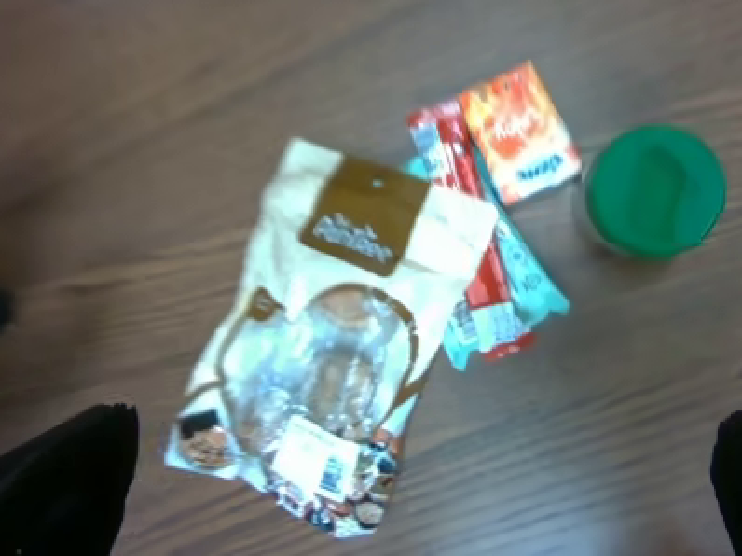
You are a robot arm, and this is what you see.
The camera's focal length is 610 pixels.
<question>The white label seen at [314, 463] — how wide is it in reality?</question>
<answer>1.9 inches</answer>
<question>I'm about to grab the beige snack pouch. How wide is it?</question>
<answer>5.5 inches</answer>
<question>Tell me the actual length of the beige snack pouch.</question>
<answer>8.6 inches</answer>
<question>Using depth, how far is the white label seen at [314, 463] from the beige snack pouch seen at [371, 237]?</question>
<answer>5.7 inches</answer>
